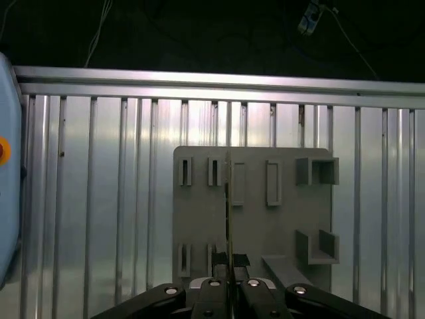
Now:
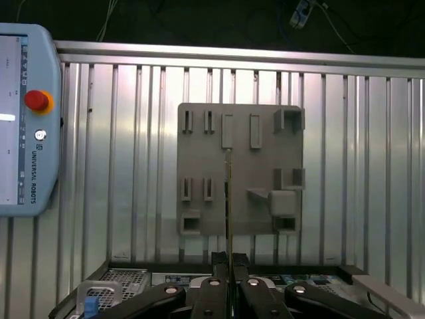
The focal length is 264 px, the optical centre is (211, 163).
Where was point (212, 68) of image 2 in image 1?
[217, 101]
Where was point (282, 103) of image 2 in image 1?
[306, 144]
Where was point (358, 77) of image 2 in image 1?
[401, 110]
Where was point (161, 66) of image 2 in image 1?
[152, 98]
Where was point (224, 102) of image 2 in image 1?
[232, 143]
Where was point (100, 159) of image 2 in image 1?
[75, 218]
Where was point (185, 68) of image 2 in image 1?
[183, 100]
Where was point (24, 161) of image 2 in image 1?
out of view
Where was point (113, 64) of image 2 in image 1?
[91, 96]
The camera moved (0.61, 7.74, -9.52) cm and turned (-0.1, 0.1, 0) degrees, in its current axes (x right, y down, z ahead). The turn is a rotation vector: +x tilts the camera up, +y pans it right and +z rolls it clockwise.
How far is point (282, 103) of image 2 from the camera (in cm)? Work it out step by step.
Match in image 1: (306, 144)
Lens distortion: small
Without the rotation = (306, 144) rotated by (0.1, -0.1, 0) degrees = (305, 144)
Disparity in y = 144 - 103 = 41 px
Pixels from centre = 144 - 163 = -19 px
Depth = (focal length * move down - pixels from centre * move ahead) / disparity = (264 * 7.74 - (-19) * (-9.52)) / 41 = (2043.36 - 180.88) / 41 = 1862.48 / 41 = 45.4 cm
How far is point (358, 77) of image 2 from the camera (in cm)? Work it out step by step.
Match in image 1: (401, 110)
Lens distortion: small
Without the rotation = (401, 110) rotated by (0.1, -0.1, 0) degrees = (400, 110)
Disparity in x = 400 - 358 = 42 px
Pixels from centre = 400 - 211 = 189 px
Depth = (focal length * move right - pixels from centre * move ahead) / disparity = (264 * 0.61 - 189 * (-9.52)) / 42 = (161.04 - (-1799.28)) / 42 = 1960.32 / 42 = 46.7 cm
